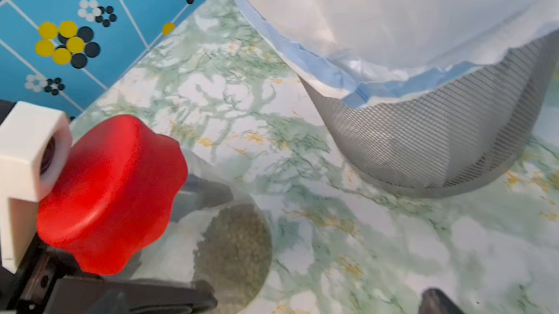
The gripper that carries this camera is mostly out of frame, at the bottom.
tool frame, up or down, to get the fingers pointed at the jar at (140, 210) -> Down.
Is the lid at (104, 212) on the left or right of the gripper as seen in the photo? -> Left.
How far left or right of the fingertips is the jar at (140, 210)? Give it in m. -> 0.060m left.
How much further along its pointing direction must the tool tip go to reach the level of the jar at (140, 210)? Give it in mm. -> 70mm.
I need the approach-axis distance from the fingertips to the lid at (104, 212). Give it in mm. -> 61mm.
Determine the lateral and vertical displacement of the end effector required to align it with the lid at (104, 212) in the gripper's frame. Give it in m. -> 0.072m left, 0.025m down.
